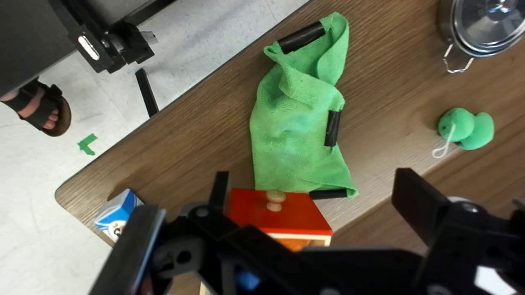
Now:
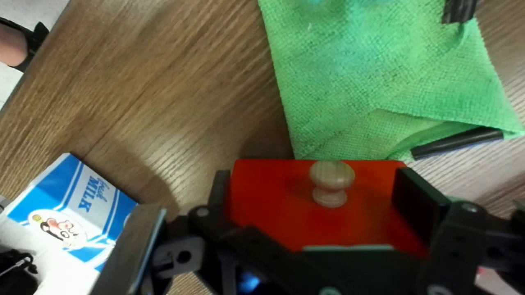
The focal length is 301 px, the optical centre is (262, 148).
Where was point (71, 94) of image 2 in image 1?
[141, 156]
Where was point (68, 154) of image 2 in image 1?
[128, 189]
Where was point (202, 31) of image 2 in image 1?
[220, 135]
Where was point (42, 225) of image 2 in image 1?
[116, 230]
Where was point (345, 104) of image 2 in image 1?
[283, 174]
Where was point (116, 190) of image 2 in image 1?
hidden
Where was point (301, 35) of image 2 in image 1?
[267, 145]
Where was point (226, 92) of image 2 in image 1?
[226, 163]
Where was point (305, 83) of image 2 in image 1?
[266, 164]
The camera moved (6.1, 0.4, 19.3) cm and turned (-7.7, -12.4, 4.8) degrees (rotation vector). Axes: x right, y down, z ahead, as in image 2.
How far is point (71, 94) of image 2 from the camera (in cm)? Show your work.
Same point in image 1: (141, 156)
Lens distortion: small
Corrected for the turn = (141, 156) rotated by (7.7, 12.4, -4.8) degrees = (211, 123)
Shift in x = 211 - 71 = 140 px
Pixels from centre = 211 - 262 = -51 px
Depth = (focal length × move right - pixels from centre × move ahead) / shift = (301 × 6.1 - (-51) × 19.3) / 140 = (1836.1 - (-984.3)) / 140 = 2820.4 / 140 = 20.1 cm
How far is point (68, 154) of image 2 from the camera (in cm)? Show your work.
Same point in image 1: (128, 189)
Lens distortion: small
Corrected for the turn = (128, 189) rotated by (7.7, 12.4, -4.8) degrees = (203, 154)
Shift in x = 203 - 68 = 135 px
Pixels from centre = 203 - 262 = -59 px
Depth = (focal length × move right - pixels from centre × move ahead) / shift = (301 × 6.1 - (-59) × 19.3) / 135 = (1836.1 - (-1138.7)) / 135 = 2974.8 / 135 = 22.0 cm
